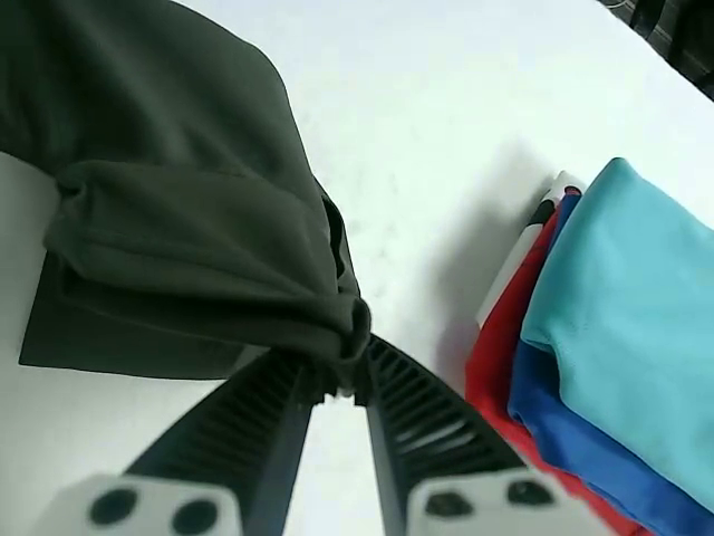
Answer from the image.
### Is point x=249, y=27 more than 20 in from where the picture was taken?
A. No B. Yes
A

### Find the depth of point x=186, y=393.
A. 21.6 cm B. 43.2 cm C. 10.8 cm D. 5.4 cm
A

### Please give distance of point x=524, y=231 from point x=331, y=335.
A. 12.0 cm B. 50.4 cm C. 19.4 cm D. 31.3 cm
C

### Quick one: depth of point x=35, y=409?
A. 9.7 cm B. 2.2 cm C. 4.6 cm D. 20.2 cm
D

